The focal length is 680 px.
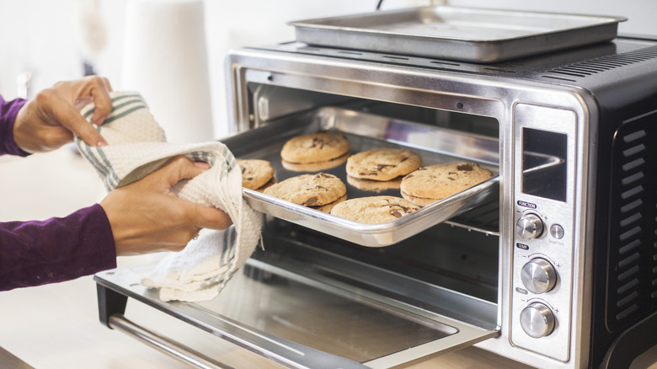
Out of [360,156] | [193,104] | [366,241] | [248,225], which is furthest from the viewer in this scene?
[193,104]

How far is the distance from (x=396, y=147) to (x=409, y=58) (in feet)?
0.72

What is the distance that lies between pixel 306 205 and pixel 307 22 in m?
0.30

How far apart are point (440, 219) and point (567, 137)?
146 mm

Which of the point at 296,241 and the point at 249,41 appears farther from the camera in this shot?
the point at 249,41

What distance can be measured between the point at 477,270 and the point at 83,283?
616 millimetres

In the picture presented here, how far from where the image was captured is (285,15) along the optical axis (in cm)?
144

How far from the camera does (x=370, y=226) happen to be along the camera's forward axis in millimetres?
634

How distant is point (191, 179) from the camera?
0.79 meters

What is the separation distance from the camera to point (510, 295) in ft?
2.36

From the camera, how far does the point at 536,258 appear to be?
2.25ft

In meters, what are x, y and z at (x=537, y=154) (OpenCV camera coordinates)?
(0.21, -0.03, 0.67)

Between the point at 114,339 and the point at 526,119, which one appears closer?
the point at 526,119

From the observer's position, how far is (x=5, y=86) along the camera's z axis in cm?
235

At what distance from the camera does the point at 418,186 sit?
811 millimetres

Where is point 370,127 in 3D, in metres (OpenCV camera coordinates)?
(0.07, -0.09, 1.06)

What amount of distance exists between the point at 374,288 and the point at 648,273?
32 centimetres

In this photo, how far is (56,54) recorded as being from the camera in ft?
7.50

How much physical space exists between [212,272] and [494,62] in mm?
411

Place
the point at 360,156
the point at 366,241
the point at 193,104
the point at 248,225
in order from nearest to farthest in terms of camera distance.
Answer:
the point at 366,241, the point at 248,225, the point at 360,156, the point at 193,104

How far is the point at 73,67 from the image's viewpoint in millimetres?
2262

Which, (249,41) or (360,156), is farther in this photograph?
(249,41)

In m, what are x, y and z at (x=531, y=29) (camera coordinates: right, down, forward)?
(0.29, -0.22, 0.97)
